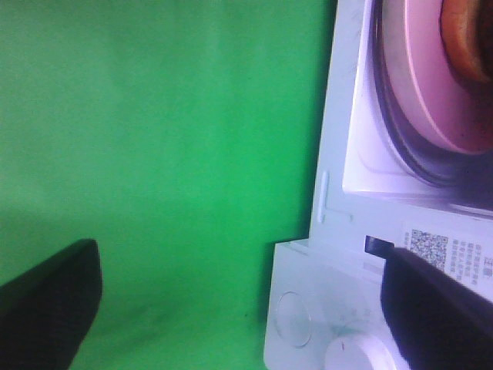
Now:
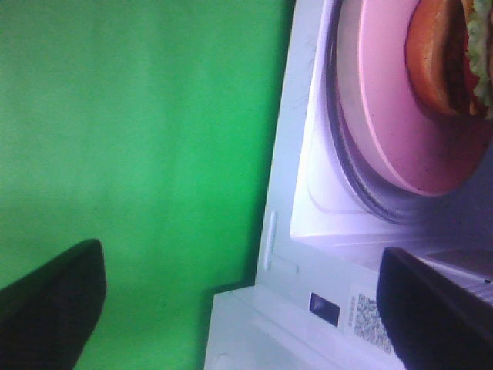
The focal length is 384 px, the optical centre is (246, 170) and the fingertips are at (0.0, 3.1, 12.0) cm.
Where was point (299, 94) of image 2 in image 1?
[348, 62]
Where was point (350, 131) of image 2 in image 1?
[396, 94]
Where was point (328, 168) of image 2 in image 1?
[374, 132]
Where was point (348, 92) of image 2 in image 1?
[395, 56]
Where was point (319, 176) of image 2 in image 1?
[366, 138]
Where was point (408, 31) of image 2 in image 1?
[443, 4]
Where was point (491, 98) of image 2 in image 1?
out of view
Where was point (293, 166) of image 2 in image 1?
[344, 129]
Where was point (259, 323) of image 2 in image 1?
[321, 259]
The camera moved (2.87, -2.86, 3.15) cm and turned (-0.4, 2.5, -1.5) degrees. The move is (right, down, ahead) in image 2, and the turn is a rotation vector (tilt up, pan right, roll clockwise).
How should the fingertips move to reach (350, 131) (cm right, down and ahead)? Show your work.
Same point in image 1: (396, 94)
Lens distortion: small
Corrected for the turn = (396, 94) rotated by (0.4, -2.5, 1.5) degrees = (379, 96)
Disparity in y = 96 - 131 = -35 px
Pixels from centre = 96 - 170 = -74 px
Depth = (focal length * move down - pixels from centre * move ahead) / disparity = (384 * (-2.86) - (-74) * 3.15) / (-35) = (-1098.24 - (-233.1)) / (-35) = -865.14 / (-35) = 24.7 cm
Right of the camera = (x - centre x) * depth / focal length = (350 - 246) * 24.7 / 384 = 6.7 cm
Down from the camera = (y - centre y) * depth / focal length = (131 - 170) * 24.7 / 384 = -2.5 cm
Offset = (right, down, depth) - fingertips = (6.7, -2.5, 24.7) - (0.0, 3.1, 12.0) = (6.7, -5.6, 12.7) cm
Is that point where the fingertips would close? no
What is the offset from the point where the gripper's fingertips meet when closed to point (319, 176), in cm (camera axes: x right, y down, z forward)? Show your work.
Same point in image 1: (366, 138)
Lens distortion: small
Corrected for the turn = (366, 138) rotated by (0.4, -2.5, 1.5) degrees = (349, 139)
Disparity in y = 139 - 176 = -37 px
Pixels from centre = 139 - 170 = -31 px
Depth = (focal length * move down - pixels from centre * move ahead) / disparity = (384 * (-2.86) - (-31) * 3.15) / (-37) = (-1098.24 - (-97.65)) / (-37) = -1000.59 / (-37) = 27.0 cm
Right of the camera = (x - centre x) * depth / focal length = (319 - 246) * 27.0 / 384 = 5.1 cm
Down from the camera = (y - centre y) * depth / focal length = (176 - 170) * 27.0 / 384 = 0.4 cm
Offset = (right, down, depth) - fingertips = (5.1, 0.4, 27.0) - (0.0, 3.1, 12.0) = (5.1, -2.7, 15.0) cm
Is that point where the fingertips would close? no
